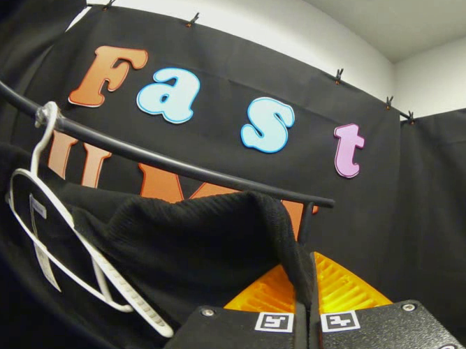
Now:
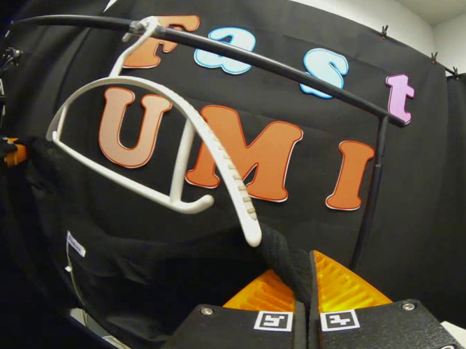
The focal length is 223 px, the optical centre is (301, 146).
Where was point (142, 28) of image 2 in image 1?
[45, 118]
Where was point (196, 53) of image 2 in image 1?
[140, 95]
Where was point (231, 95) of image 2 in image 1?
[170, 146]
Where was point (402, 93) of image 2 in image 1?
[351, 145]
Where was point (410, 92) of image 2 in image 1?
[360, 142]
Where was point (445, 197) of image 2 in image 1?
[394, 244]
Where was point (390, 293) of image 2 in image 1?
hidden
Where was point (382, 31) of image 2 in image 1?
[336, 74]
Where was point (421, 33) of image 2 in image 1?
[380, 72]
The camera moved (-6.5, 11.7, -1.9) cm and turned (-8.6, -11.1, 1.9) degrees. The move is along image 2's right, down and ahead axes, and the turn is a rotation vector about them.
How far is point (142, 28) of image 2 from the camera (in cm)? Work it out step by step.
In image 1: (45, 118)
Lens distortion: too large to triangulate
Estimated depth ≈ 17.8 cm
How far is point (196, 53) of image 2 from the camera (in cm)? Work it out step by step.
In image 1: (140, 95)
Lens distortion: too large to triangulate
Estimated depth ≈ 75.3 cm
